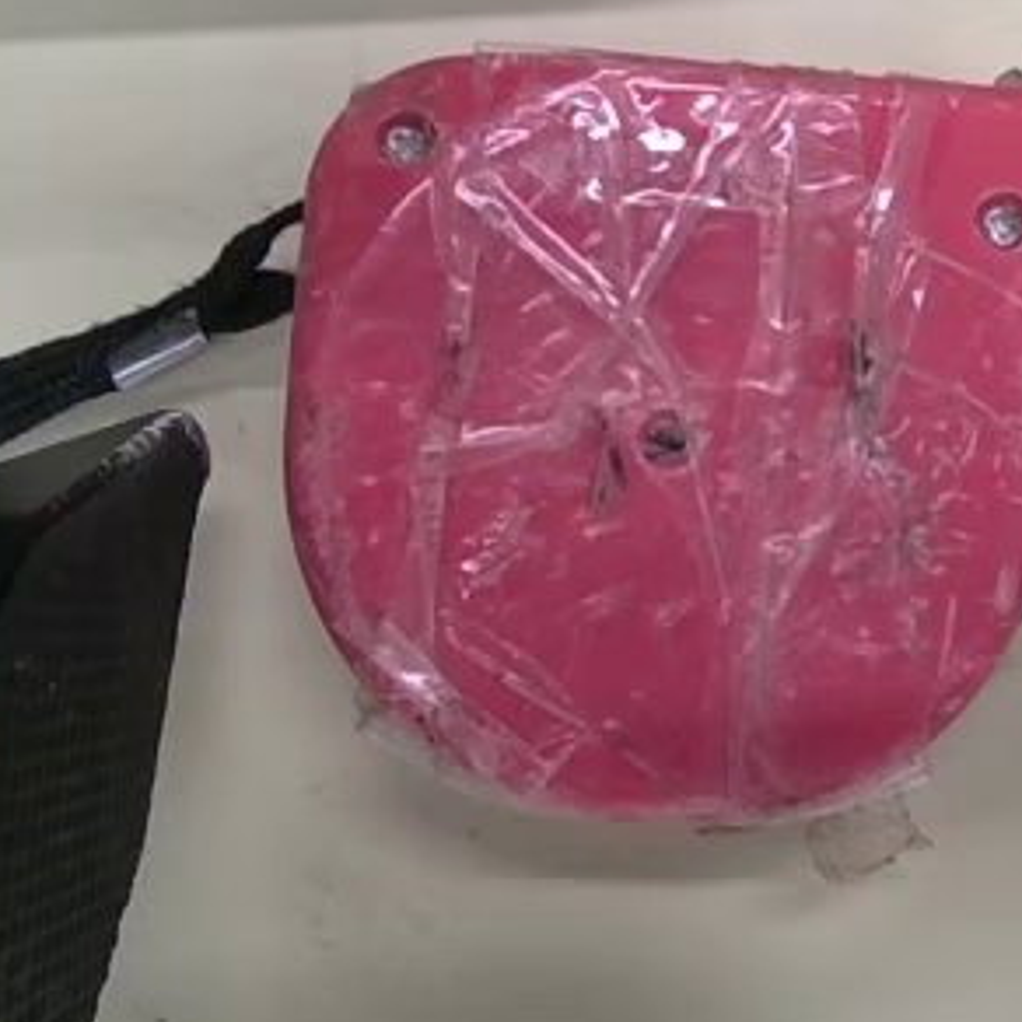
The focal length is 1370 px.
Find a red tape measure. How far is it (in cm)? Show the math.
Position in the image: (677, 519)
Edges: (641, 816), (697, 62)
Span in pixels = √((697 − 641)² + (816 − 62)²) = 756 px
Actual span ≈ 5.2 cm
Depth = focal length × actual span / span in pixels = 1370 × 5.2 / 756 = 9.4 cm
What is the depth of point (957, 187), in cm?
9.6
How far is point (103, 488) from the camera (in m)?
0.082
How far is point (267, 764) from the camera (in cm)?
10.5
